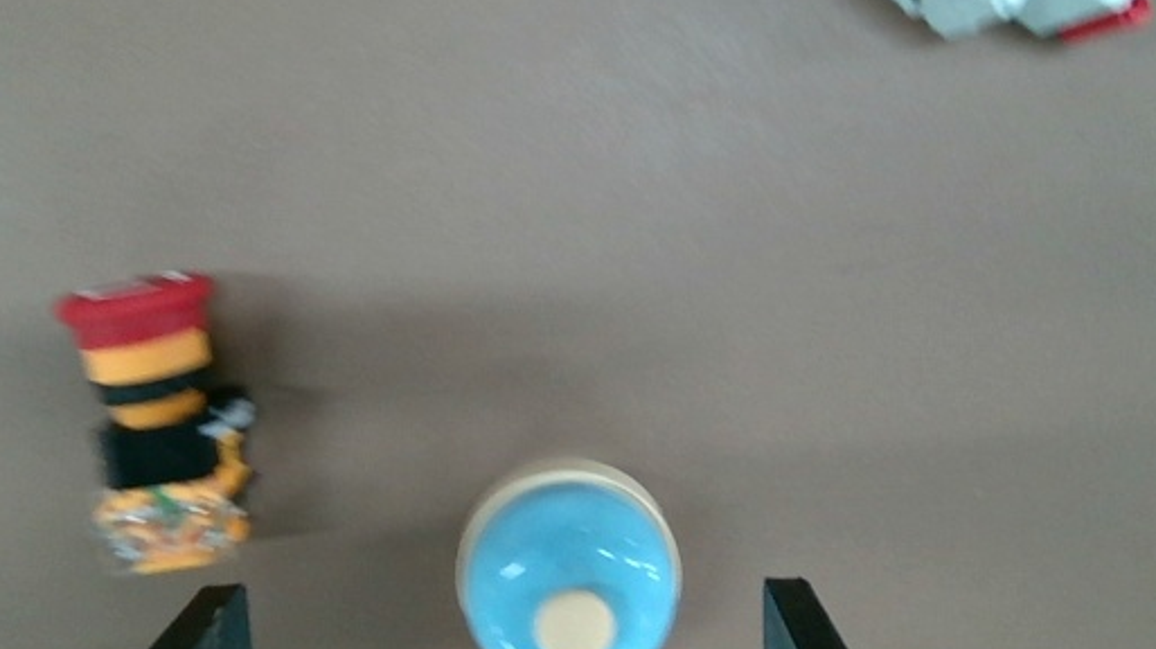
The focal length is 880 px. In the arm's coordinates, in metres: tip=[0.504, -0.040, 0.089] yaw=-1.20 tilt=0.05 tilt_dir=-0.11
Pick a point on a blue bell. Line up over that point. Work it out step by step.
Blue bell: at (566, 578)
Going straight down, the gripper lands at: (516, 460)
Error right in the picture ≈ 0.013 m
Error up in the picture ≈ -0.022 m
Picture right, in the arm's axes = (cos(yaw), sin(yaw)) = (cos(-1.20), sin(-1.20)) = (0.362, -0.932)
Picture up, in the arm's axes = (-sin(yaw), cos(yaw)) = (0.932, 0.362)
Move = error right × picture right + error up × picture up = 0.013 × (0.362, -0.932) + (-0.022) × (0.932, 0.362) = (-0.016, -0.020) m
New position = tip + move = (0.504, -0.040) + (-0.016, -0.020) = (0.488, -0.060) m
Distance to move = √((-0.016)² + (-0.020)²) = 0.026 m
Lined up already (within 0.02 m)? 0.026 ≥ 0.02, so no
